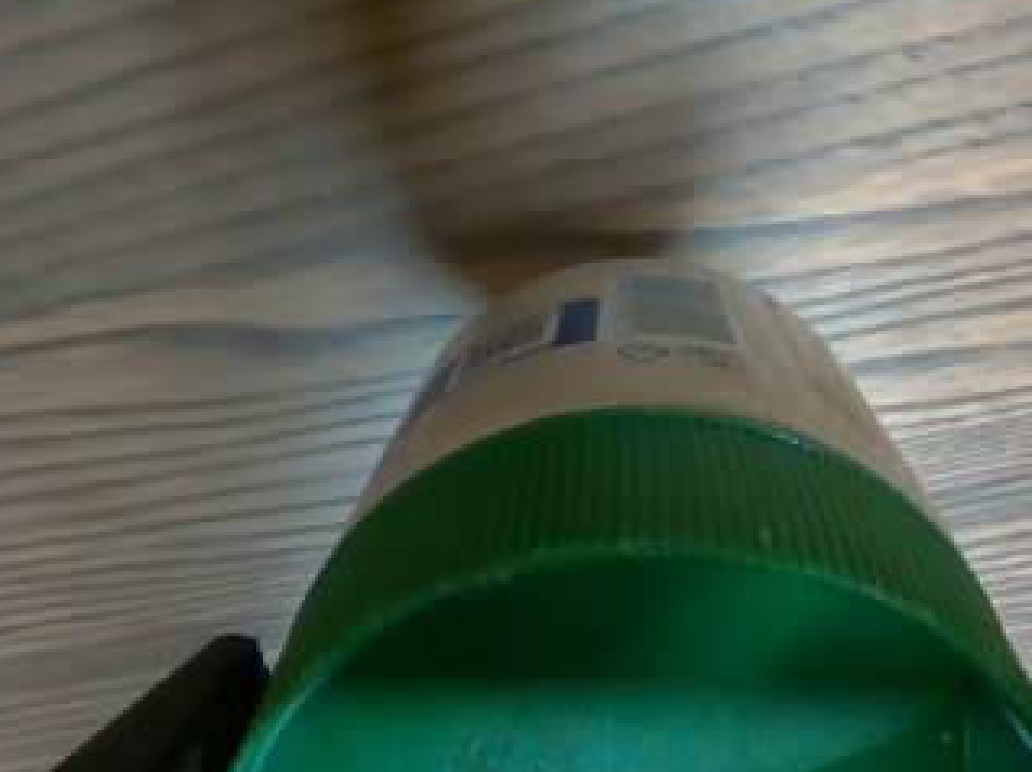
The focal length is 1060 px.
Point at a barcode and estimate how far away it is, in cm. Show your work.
Position in the image: (673, 306)
Edges: (624, 303), (724, 313)
Size in the image = √((724 - 624)² + (313 - 303)²) = 100 px
Real size ≈ 1.2 cm
Distance from the camera = focal length × real size / size in the image = 1060 × 1.2 / 100 = 12.7 cm
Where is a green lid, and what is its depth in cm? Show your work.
Position in the image: (650, 695)
Edges: (283, 660), (1014, 660)
Size in the image = 1014 - 283 = 731 px
Real size ≈ 5.2 cm
Distance from the camera = focal length × real size / size in the image = 1060 × 5.2 / 731 = 7.5 cm
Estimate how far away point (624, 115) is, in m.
0.17
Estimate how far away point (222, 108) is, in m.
0.16
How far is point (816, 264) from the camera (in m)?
0.19
